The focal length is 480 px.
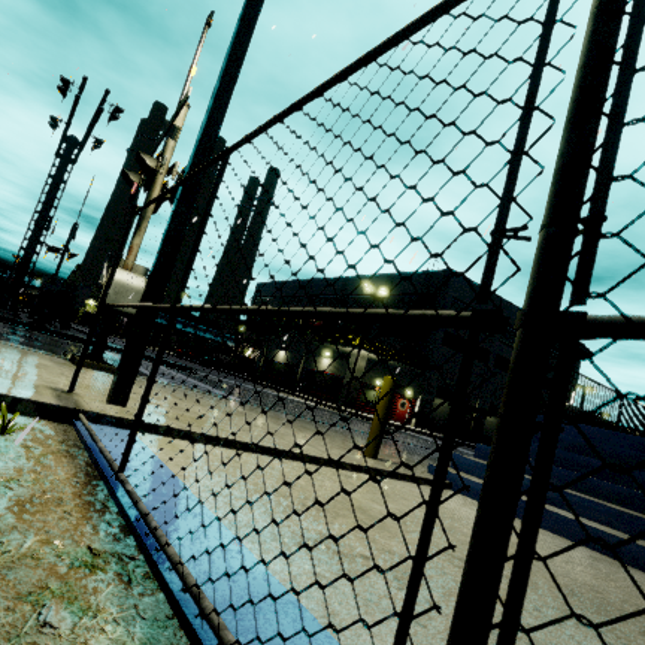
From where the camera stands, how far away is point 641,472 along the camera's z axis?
632 cm

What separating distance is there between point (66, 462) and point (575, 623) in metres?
3.08

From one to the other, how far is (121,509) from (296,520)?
3.59 feet

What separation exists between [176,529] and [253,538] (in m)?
0.40

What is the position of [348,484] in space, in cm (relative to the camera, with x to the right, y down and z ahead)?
(26, 163, 483)

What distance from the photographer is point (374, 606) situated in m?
2.05

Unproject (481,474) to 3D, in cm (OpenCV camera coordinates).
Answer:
(231, 221, 702)

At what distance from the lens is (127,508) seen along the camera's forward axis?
235 centimetres

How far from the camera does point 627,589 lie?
3.82 m

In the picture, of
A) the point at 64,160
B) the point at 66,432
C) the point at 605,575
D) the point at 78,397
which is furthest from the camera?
the point at 64,160

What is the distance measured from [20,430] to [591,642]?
372cm

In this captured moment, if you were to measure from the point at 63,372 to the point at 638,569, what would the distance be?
23.1 feet

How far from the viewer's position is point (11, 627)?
1312mm

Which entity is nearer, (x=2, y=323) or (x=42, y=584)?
(x=42, y=584)

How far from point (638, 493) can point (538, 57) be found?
6.40 metres

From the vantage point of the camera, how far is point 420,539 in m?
0.94

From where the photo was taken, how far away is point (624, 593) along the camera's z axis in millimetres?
3634

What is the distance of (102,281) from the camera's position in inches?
314

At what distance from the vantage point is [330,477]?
495 centimetres

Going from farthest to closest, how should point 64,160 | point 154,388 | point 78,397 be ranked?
point 64,160
point 154,388
point 78,397

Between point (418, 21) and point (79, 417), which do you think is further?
point (79, 417)

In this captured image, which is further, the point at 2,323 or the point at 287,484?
the point at 2,323

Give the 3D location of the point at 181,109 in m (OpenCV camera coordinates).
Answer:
(-2.50, -3.75, 8.37)
